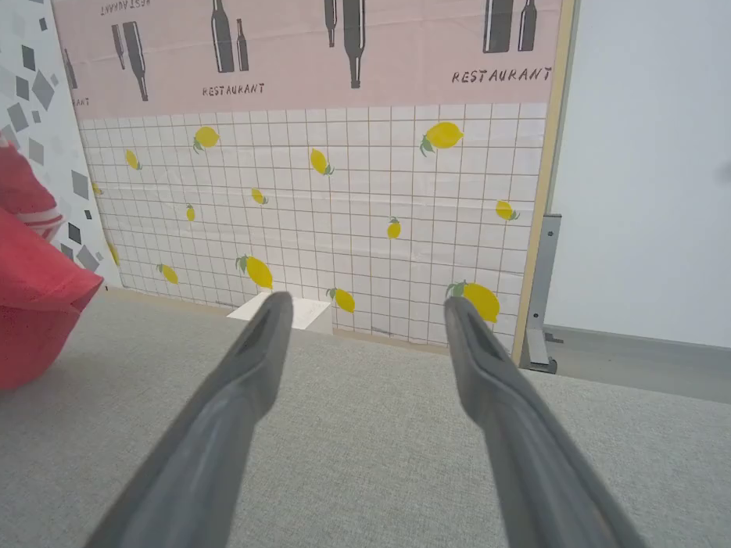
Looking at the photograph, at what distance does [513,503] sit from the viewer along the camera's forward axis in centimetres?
6.5

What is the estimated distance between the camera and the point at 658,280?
916mm

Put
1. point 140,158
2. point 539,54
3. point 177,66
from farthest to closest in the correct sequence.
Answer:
point 140,158, point 177,66, point 539,54

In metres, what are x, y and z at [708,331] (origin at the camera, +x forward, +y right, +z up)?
(0.917, 0.816, -0.136)

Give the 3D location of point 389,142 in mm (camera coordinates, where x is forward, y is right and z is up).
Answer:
(831, 52, 284)

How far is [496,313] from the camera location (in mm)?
885

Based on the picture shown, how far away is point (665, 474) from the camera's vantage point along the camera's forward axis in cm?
26.6

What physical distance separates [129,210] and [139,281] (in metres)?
0.25

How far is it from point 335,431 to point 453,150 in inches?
25.70

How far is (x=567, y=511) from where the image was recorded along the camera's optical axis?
0.185ft

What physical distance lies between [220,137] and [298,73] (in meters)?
0.27

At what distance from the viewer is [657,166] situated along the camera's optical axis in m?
0.83

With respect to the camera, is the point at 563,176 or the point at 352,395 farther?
the point at 563,176

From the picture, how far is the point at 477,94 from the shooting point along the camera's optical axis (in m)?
0.74

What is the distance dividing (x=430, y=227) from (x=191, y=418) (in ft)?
2.72

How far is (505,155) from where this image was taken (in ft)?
2.51

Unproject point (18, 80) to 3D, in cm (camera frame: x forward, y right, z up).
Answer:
(112.5, -109.1, 60.8)

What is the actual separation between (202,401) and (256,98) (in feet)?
3.15

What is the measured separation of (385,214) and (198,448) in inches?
33.36

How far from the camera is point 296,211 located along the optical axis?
97.1 cm

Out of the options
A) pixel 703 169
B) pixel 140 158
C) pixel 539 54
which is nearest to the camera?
pixel 539 54

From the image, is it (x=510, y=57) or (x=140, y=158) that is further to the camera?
(x=140, y=158)

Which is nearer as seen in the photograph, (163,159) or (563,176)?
(563,176)
